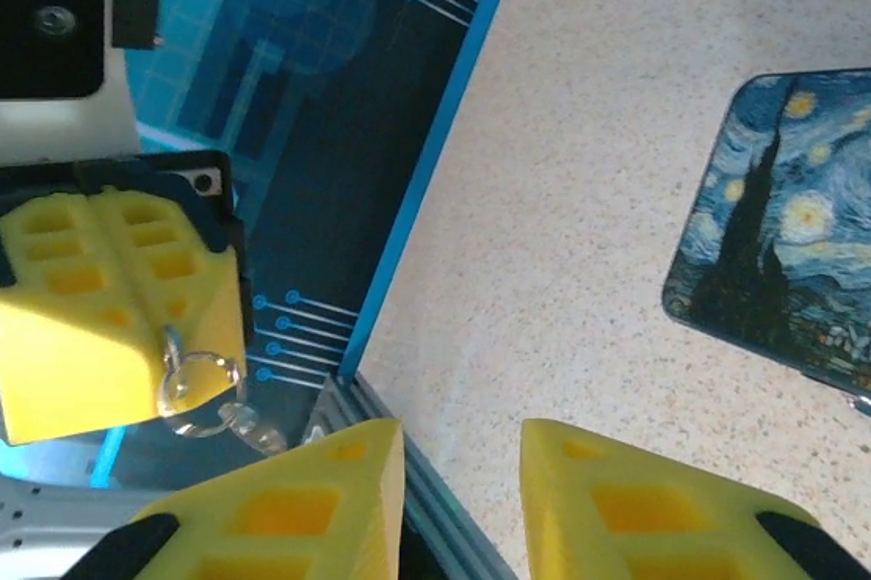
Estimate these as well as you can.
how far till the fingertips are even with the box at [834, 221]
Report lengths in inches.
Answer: About 6.0 inches.
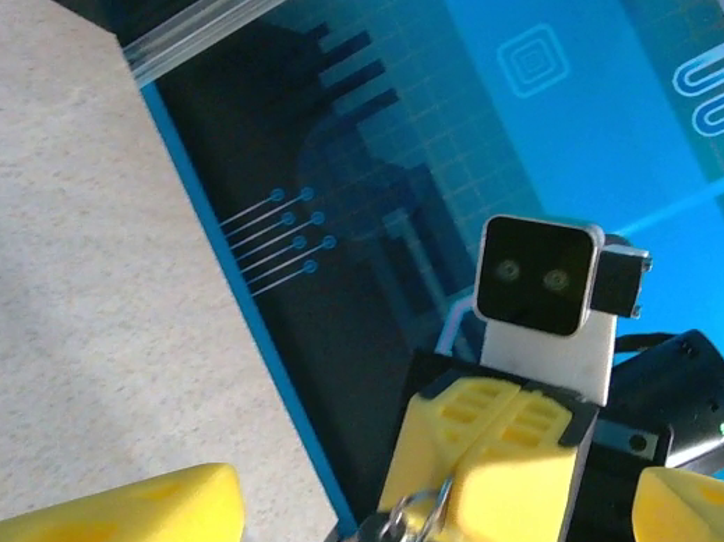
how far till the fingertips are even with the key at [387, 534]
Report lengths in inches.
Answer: About 0.8 inches.
